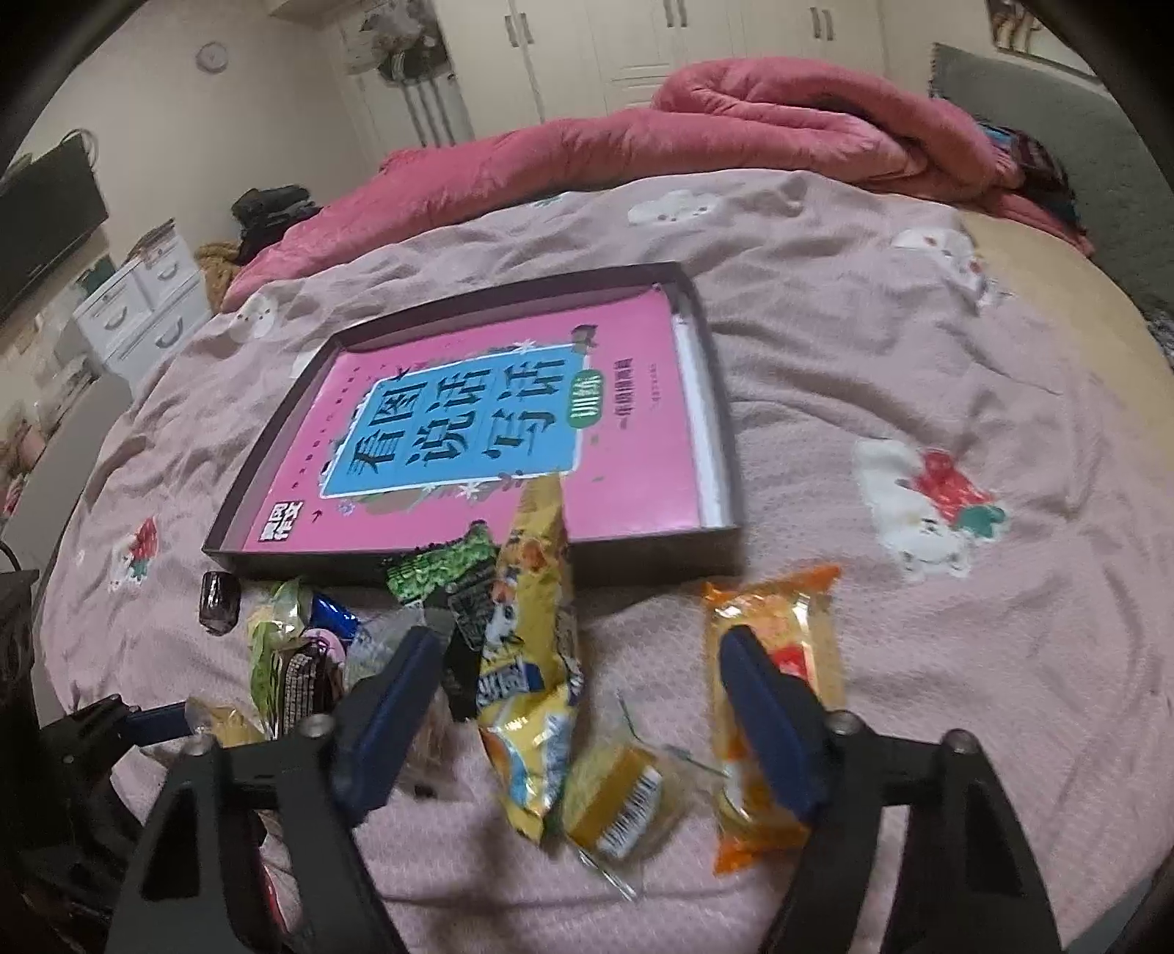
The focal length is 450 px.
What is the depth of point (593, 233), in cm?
37.3
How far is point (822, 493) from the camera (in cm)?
18.5
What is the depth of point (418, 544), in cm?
21.2
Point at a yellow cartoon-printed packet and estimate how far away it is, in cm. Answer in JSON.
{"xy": [532, 677], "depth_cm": 13.1}
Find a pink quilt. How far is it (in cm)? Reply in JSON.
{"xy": [588, 153], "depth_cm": 53.2}
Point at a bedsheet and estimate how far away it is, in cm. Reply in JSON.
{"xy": [808, 256], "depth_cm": 29.0}
